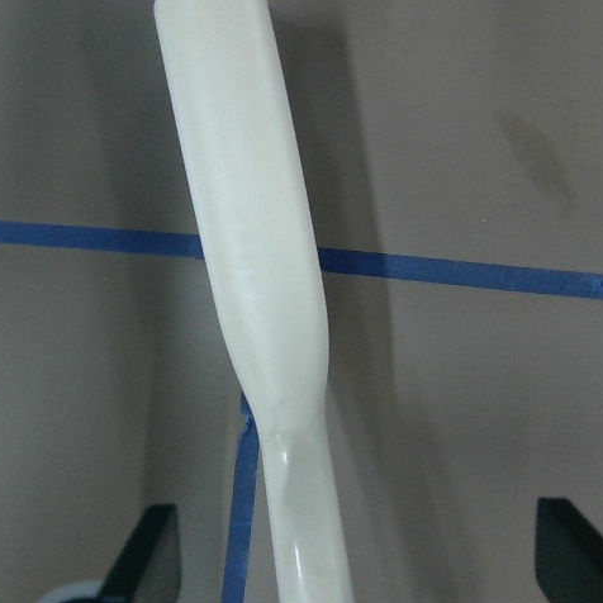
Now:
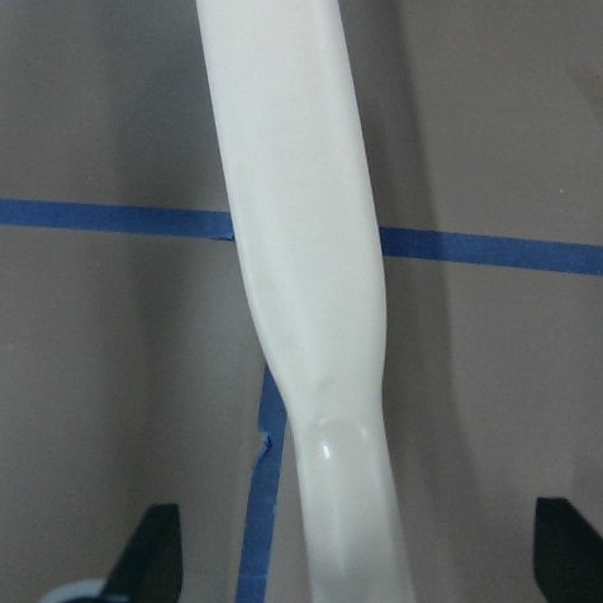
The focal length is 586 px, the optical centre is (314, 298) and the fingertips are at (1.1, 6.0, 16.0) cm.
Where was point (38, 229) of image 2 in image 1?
[51, 249]
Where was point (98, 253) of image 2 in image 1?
[102, 270]
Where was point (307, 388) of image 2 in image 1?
[267, 405]
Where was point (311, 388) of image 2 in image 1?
[270, 405]
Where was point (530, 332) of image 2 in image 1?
[457, 338]
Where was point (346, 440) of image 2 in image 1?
[299, 449]
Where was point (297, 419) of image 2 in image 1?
[261, 430]
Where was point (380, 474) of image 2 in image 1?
[325, 480]
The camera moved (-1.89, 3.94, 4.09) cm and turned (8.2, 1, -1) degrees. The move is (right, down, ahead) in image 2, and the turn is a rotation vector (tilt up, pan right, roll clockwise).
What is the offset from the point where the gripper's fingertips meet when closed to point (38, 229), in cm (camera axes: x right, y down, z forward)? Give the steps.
In image 1: (51, 249)
Lens distortion: small
Corrected for the turn = (51, 249) rotated by (-8.2, -1, 1) degrees = (39, 328)
Parallax in y = 328 - 229 = 99 px
Pixels from centre = 328 - 298 = 30 px
Depth = (focal length × move down - pixels from centre × move ahead) / parallax = (586 × 3.94 - 30 × 4.09) / 99 = (2308.84 - 122.7) / 99 = 2186.14 / 99 = 22.1 cm
Right of the camera = (x - centre x) × depth / focal length = (38 - 314) × 22.1 / 586 = -10.4 cm
Down from the camera = (y - centre y) × depth / focal length = (229 - 298) × 22.1 / 586 = -2.6 cm
Offset = (right, down, depth) - fingertips = (-10.4, -2.6, 22.1) - (1.1, 6.0, 16.0) = (-11.5, -8.6, 6.1) cm
Would closing now pinch that exact spot? no
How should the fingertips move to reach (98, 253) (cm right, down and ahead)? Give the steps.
In image 1: (102, 270)
Lens distortion: small
Corrected for the turn = (102, 270) rotated by (-8.2, -1, 1) degrees = (89, 350)
Parallax in y = 350 - 253 = 97 px
Pixels from centre = 350 - 298 = 52 px
Depth = (focal length × move down - pixels from centre × move ahead) / parallax = (586 × 3.94 - 52 × 4.09) / 97 = (2308.84 - 212.68) / 97 = 2096.16 / 97 = 21.6 cm
Right of the camera = (x - centre x) × depth / focal length = (98 - 314) × 21.6 / 586 = -8.0 cm
Down from the camera = (y - centre y) × depth / focal length = (253 - 298) × 21.6 / 586 = -1.7 cm
Offset = (right, down, depth) - fingertips = (-8.0, -1.7, 21.6) - (1.1, 6.0, 16.0) = (-9.1, -7.7, 5.6) cm
Would closing now pinch that exact spot? no
